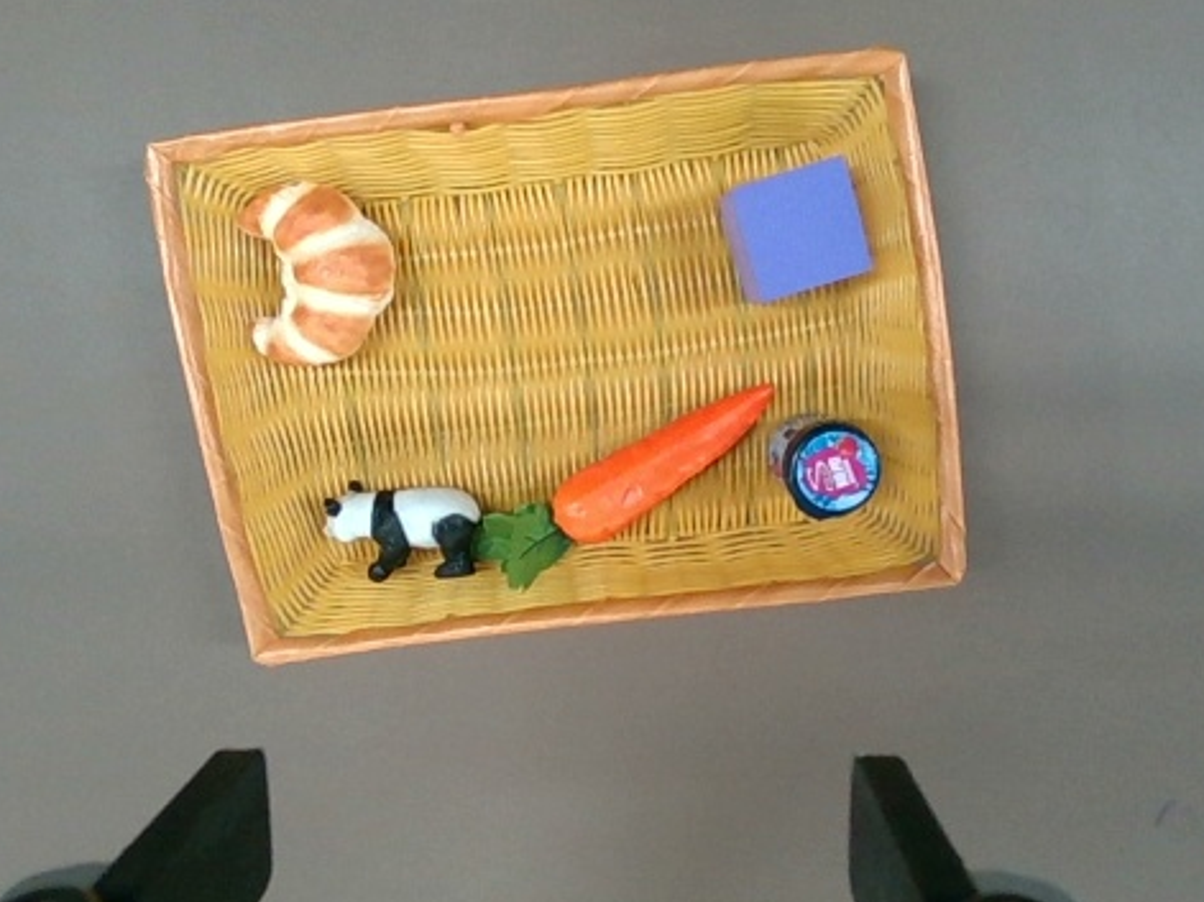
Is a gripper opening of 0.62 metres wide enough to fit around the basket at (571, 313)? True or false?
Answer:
true
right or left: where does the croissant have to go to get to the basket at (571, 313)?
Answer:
right
